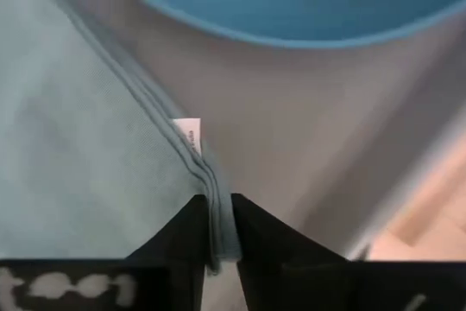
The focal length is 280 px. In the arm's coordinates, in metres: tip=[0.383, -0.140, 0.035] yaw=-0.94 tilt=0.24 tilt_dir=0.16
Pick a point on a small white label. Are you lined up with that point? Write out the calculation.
Small white label: pixel (190, 136)
Going straight down, the gripper lands at: (221, 207)
Gap right in the image ≈ -0.009 m
Gap up in the image ≈ 0.026 m
Image right, in the arm's axes = (cos(yaw), sin(yaw)) = (cos(-0.94), sin(-0.94)) = (0.590, -0.808)
Image up, in the arm's axes = (-sin(yaw), cos(yaw)) = (0.808, 0.590)
Move = gap right · image right + gap up · image up = -0.009 · (0.590, -0.808) + 0.026 · (0.808, 0.590) = (0.016, 0.023) m
Target = tip + move = (0.383, -0.140) + (0.016, 0.023) = (0.399, -0.117) m
Length of the move = √(0.016² + 0.023²) = 0.028 m
Lined up (within 0.02 m)? 0.028 ≥ 0.02, so no
